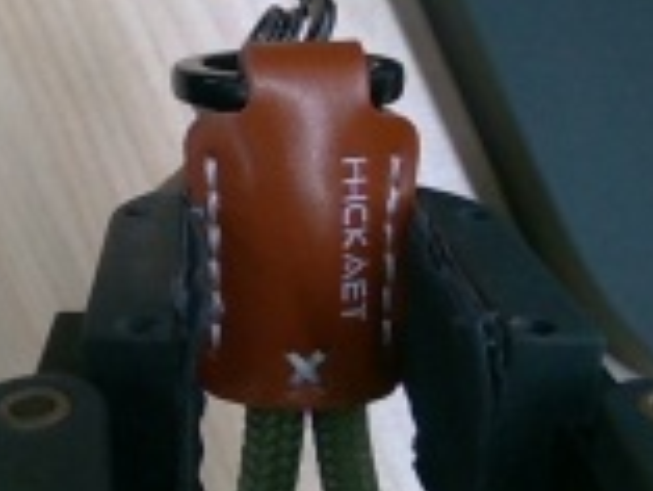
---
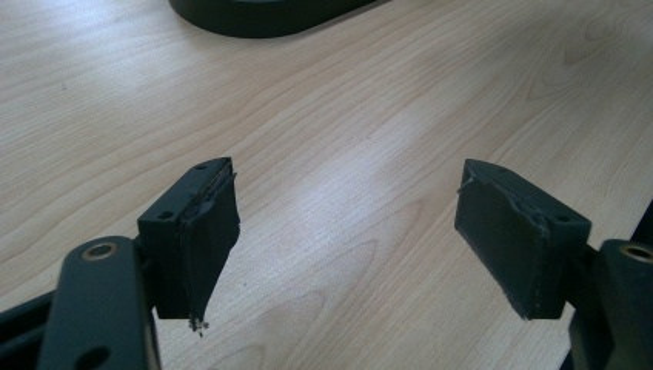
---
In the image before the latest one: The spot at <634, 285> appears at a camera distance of 25.4 cm.
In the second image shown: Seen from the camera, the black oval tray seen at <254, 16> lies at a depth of 24.7 cm.
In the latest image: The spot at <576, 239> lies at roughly 7.3 cm from the camera.
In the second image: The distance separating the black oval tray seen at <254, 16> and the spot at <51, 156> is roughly 16.1 cm.
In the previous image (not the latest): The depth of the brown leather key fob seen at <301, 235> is 8.1 cm.
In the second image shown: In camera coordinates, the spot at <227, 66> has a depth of 24.1 cm.
